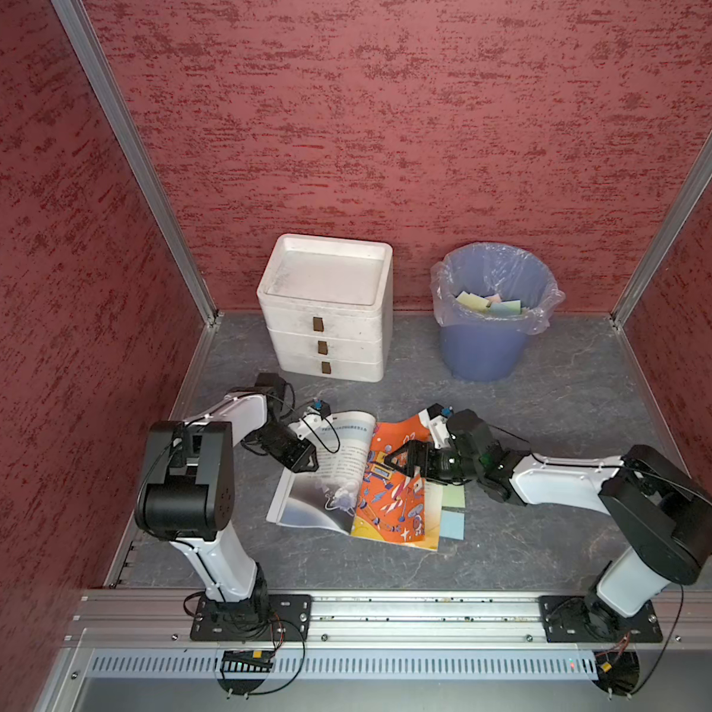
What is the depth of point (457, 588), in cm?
79.0
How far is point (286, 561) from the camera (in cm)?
81.9
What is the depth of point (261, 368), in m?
1.108
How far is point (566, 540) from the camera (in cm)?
84.7
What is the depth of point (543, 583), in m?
0.796
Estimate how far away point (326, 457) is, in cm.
92.9
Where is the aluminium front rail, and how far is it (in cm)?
(355, 621), 76.6 cm
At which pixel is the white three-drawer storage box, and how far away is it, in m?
(329, 312), 0.908 m
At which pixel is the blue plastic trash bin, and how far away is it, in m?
(488, 318), 0.845 m
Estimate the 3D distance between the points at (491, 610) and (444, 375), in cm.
52.3
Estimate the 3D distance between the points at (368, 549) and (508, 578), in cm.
26.7
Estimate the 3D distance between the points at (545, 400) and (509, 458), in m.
0.403
